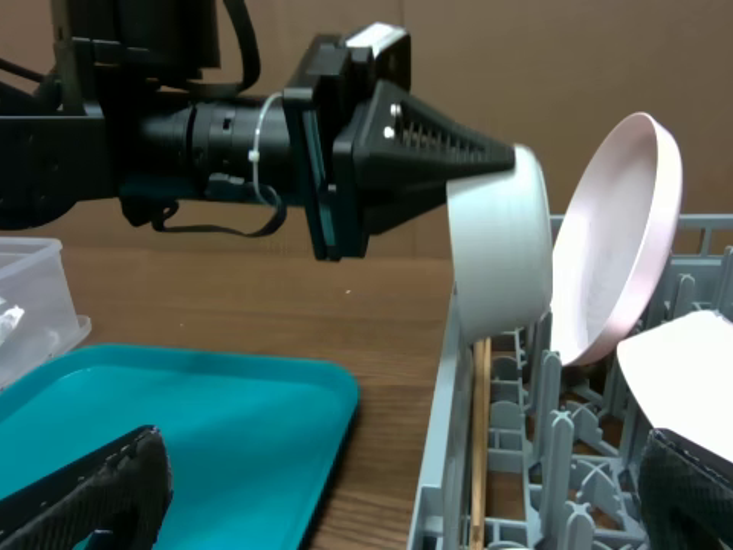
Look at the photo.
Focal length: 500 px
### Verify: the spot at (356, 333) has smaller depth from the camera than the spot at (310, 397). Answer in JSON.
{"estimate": false}

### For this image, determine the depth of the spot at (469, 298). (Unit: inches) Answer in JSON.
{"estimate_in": 9.3}

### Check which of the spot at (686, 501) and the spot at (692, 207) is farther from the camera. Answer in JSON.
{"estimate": "spot at (692, 207)"}

